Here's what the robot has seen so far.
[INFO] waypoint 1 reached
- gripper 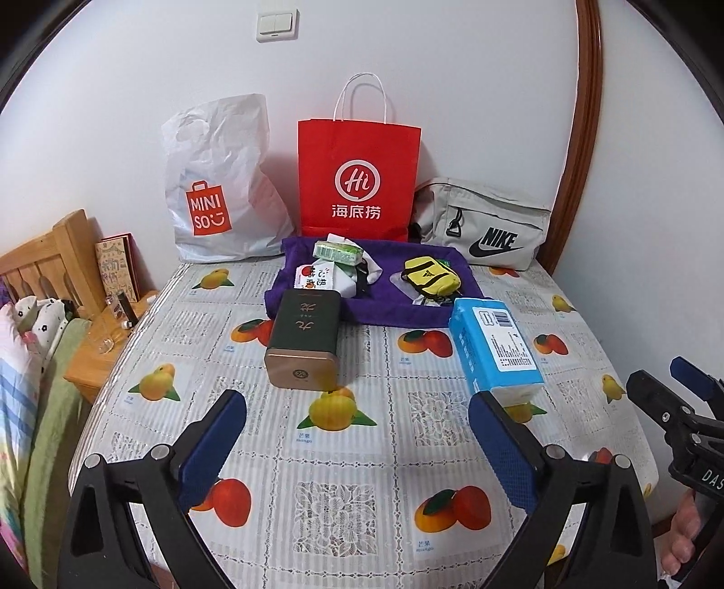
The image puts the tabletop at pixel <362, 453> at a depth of 27 cm.
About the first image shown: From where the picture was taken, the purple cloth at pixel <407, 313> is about 40 cm away.
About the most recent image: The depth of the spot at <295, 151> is 53 cm.
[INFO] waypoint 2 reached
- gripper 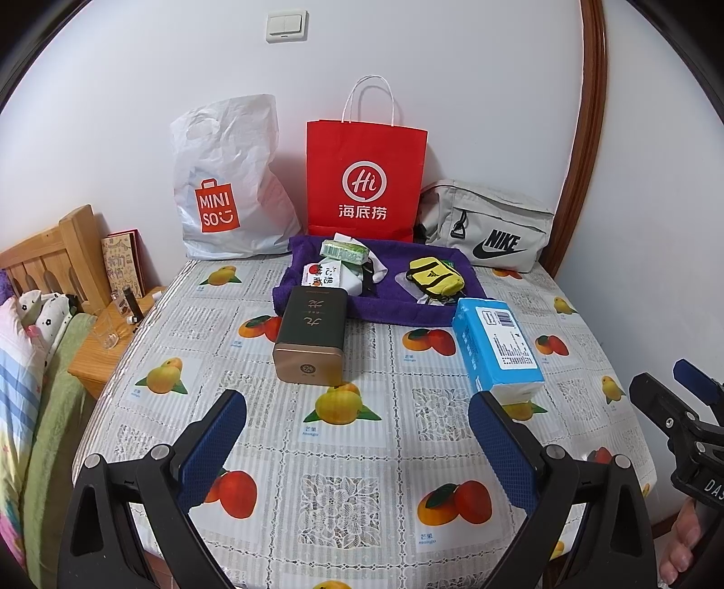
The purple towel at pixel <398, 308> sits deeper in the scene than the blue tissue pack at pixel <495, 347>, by 8 cm.
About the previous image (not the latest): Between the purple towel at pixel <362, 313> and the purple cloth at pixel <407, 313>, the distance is 7 cm.
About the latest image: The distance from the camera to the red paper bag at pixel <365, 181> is 49 cm.
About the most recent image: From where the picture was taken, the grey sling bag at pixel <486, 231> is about 54 cm away.
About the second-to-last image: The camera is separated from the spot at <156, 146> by 46 cm.
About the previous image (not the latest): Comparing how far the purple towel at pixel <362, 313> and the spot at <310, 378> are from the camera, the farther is the purple towel at pixel <362, 313>.
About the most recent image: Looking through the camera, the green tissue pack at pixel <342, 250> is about 45 cm away.
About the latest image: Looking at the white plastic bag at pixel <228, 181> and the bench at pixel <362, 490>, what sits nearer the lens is the bench.
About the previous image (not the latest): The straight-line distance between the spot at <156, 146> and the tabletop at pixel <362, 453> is 79 cm.
